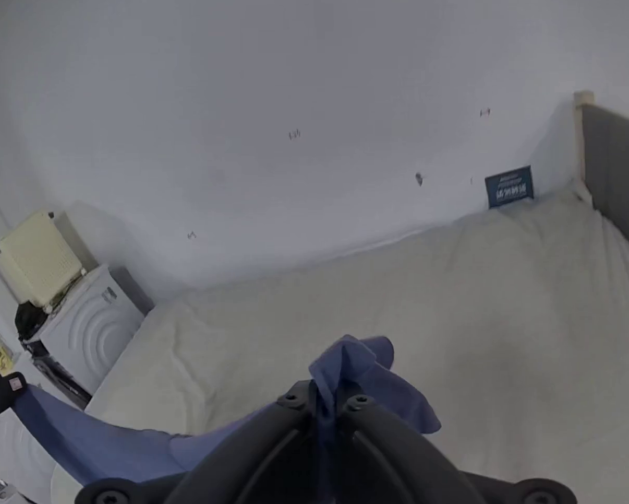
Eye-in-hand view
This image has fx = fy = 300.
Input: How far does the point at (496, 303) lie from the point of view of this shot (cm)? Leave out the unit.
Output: 60
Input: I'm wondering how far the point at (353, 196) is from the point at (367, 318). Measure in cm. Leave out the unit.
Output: 45
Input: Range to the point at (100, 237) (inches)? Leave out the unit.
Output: 57
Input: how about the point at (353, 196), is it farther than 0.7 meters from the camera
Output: Yes
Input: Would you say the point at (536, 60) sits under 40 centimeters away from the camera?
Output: No
